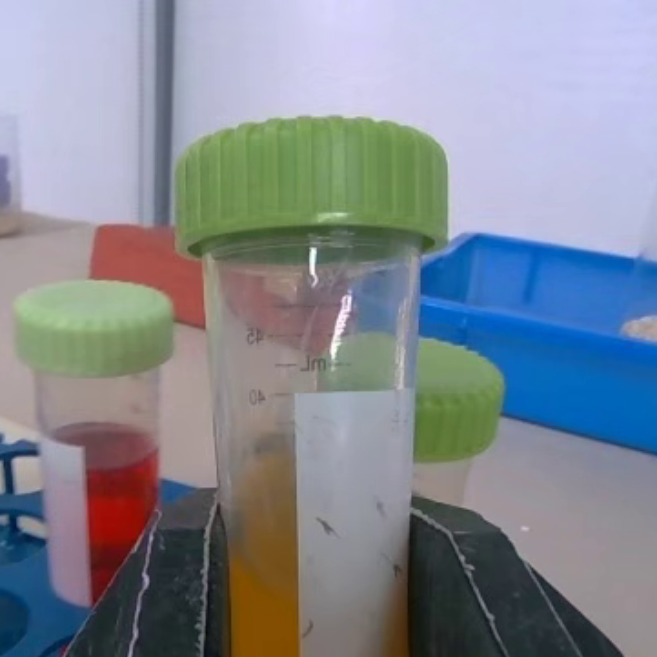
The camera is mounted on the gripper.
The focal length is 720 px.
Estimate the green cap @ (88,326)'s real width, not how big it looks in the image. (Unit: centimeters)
approx. 3.4 centimeters
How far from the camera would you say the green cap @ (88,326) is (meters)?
approx. 0.149 meters
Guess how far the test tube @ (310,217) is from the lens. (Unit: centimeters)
approx. 7.3 centimeters
